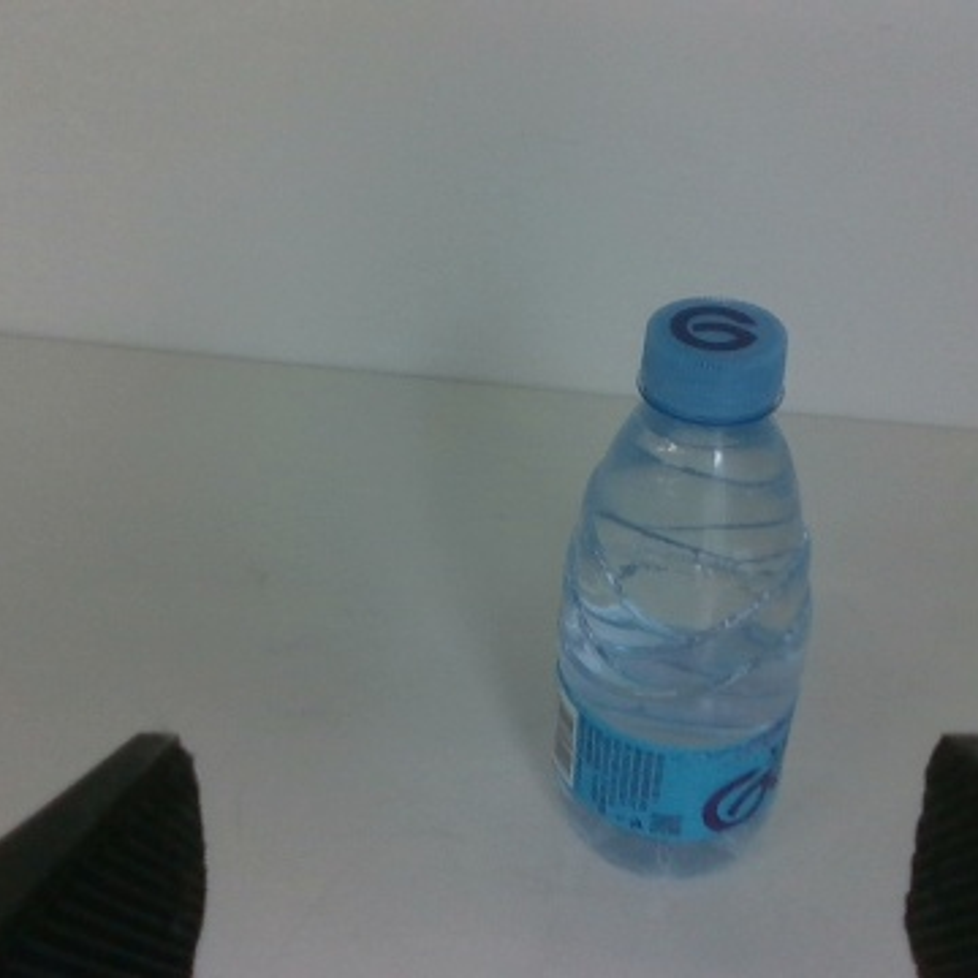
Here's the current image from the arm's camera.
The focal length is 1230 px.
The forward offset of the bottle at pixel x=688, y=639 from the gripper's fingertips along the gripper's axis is 16 cm.
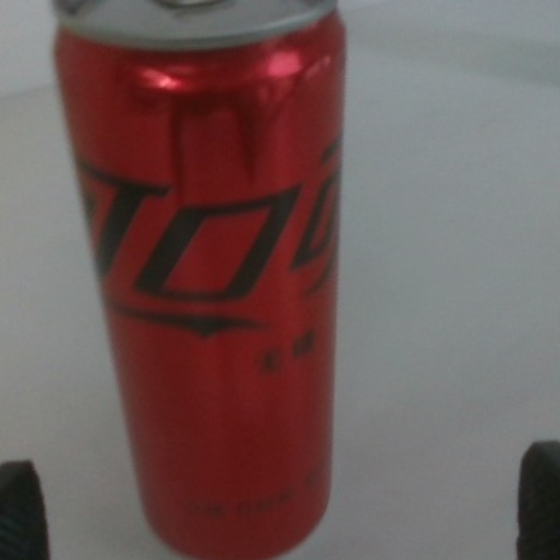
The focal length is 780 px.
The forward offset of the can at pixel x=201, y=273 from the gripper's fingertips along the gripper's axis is 5 cm.
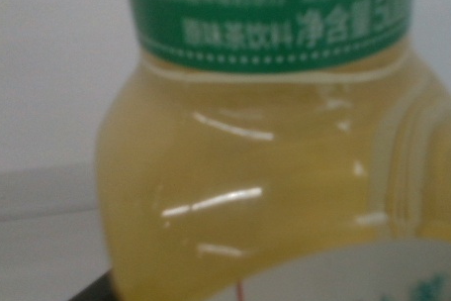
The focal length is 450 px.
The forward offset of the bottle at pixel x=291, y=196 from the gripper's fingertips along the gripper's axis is 15 cm.
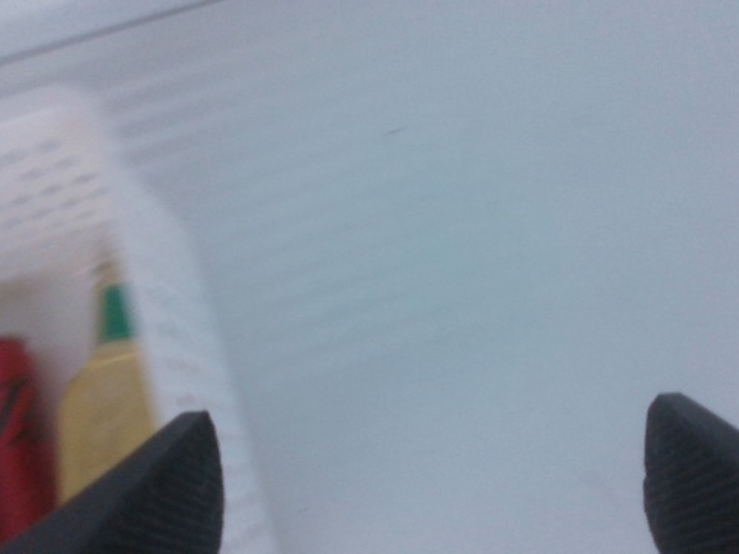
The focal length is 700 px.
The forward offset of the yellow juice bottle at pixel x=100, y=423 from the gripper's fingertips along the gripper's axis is 18 cm.
